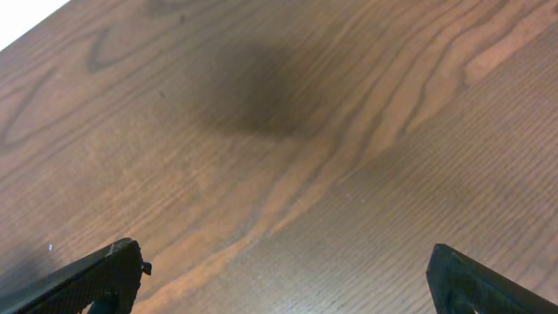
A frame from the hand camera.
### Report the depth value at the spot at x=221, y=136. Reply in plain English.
The depth of the spot at x=221, y=136 is 287 millimeters.

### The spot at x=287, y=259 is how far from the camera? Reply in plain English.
The spot at x=287, y=259 has a depth from the camera of 257 millimeters.

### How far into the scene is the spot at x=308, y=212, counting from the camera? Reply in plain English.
The depth of the spot at x=308, y=212 is 262 millimeters.

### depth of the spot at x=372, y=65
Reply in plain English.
The spot at x=372, y=65 is at a depth of 279 millimeters.

